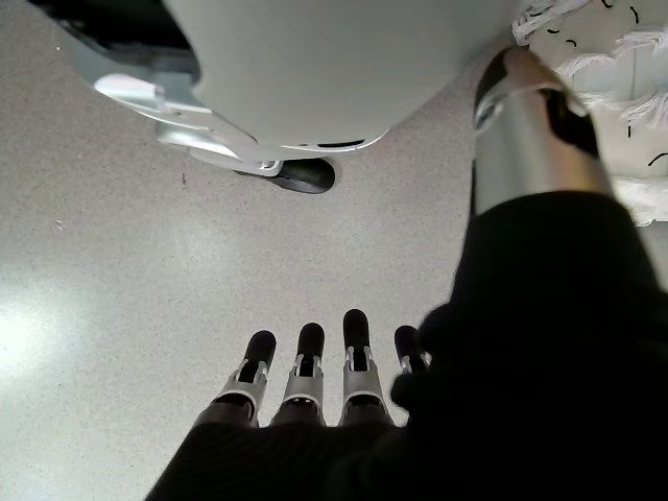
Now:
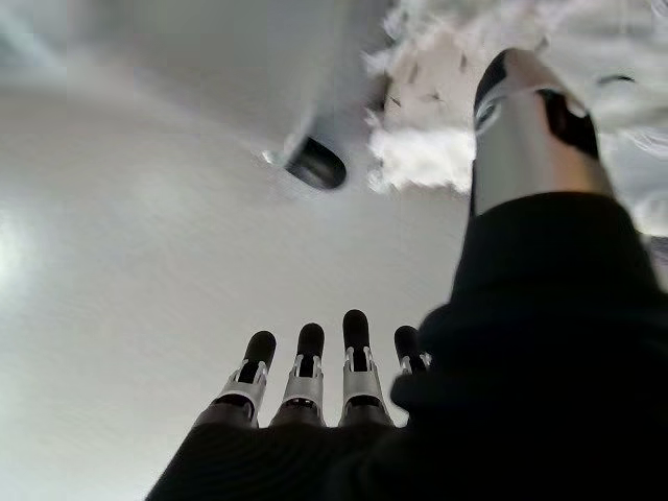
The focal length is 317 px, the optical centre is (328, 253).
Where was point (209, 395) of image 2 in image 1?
hidden
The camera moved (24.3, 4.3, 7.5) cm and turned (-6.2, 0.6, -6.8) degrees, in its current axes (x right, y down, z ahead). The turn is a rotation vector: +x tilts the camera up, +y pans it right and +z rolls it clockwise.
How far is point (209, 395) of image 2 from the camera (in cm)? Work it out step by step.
Match in image 1: hidden, so can't triangulate
Depth ~ 61.3 cm
